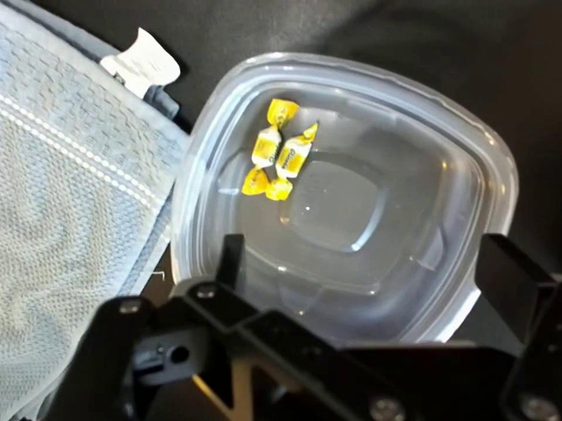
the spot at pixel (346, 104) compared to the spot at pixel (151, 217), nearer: the spot at pixel (346, 104)
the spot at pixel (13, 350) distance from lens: 34.4 cm
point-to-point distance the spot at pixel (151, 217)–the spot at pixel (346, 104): 15.1 cm
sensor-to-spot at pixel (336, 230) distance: 28.6 cm
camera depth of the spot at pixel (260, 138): 25.0 cm
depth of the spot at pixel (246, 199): 28.2 cm
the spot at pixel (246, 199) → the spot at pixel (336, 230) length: 6.3 cm
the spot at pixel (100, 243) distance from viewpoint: 30.6 cm
